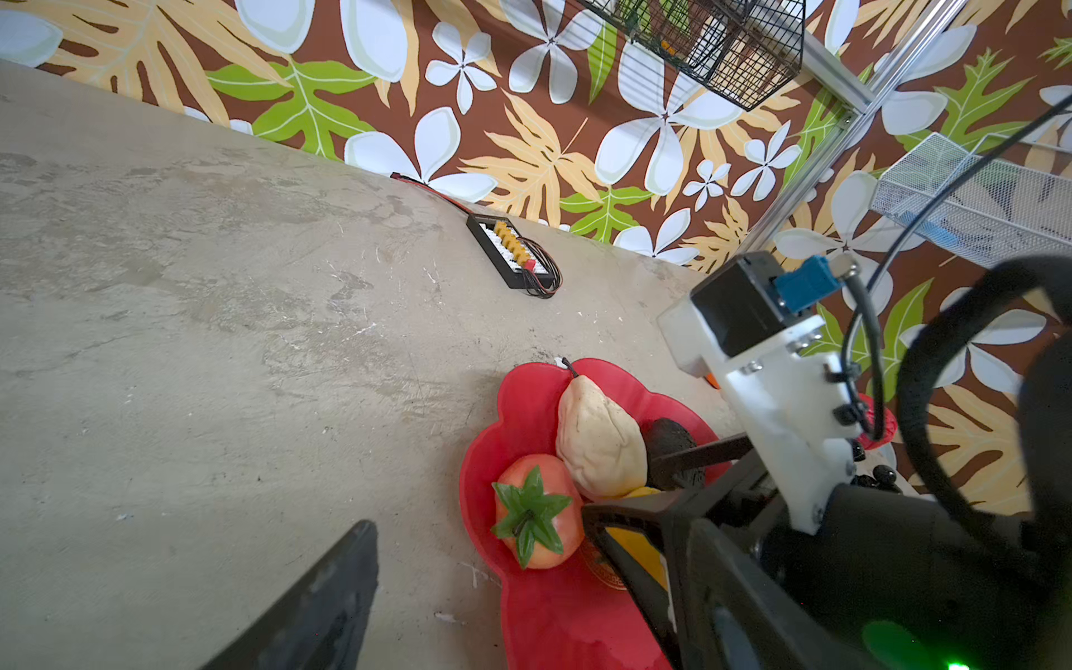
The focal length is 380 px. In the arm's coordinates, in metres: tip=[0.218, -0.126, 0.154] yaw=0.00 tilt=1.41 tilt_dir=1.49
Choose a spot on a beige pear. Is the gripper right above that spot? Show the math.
Beige pear: at (598, 441)
Going straight down, the gripper lands: below the picture
Gap right in the picture ≈ 0.092 m
Gap up in the picture ≈ 0.122 m
Picture right, in the arm's axes = (cos(yaw), sin(yaw)) = (cos(0.00), sin(0.00)) = (1.000, 0.000)
Picture up, in the arm's axes = (-sin(yaw), cos(yaw)) = (0.000, 1.000)
Move = gap right · picture right + gap up · picture up = 0.092 · (1.000, 0.000) + 0.122 · (0.000, 1.000) = (0.092, 0.122) m
New position = tip + move = (0.218, -0.126) + (0.092, 0.122) = (0.310, -0.004) m
Distance to move = √(0.092² + 0.122²) = 0.153 m
Lined up (within 0.02 m)? 0.153 ≥ 0.02, so no
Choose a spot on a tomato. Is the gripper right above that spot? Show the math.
Tomato: at (539, 514)
Going straight down, the gripper lands: below the picture
Gap right in the picture ≈ 0.049 m
Gap up in the picture ≈ 0.068 m
Picture right, in the arm's axes = (cos(yaw), sin(yaw)) = (cos(0.00), sin(0.00)) = (1.000, 0.000)
Picture up, in the arm's axes = (-sin(yaw), cos(yaw)) = (0.000, 1.000)
Move = gap right · picture right + gap up · picture up = 0.049 · (1.000, 0.000) + 0.068 · (0.000, 1.000) = (0.049, 0.068) m
New position = tip + move = (0.218, -0.126) + (0.049, 0.068) = (0.267, -0.058) m
Distance to move = √(0.049² + 0.068²) = 0.084 m
Lined up (within 0.02 m)? 0.084 ≥ 0.02, so no
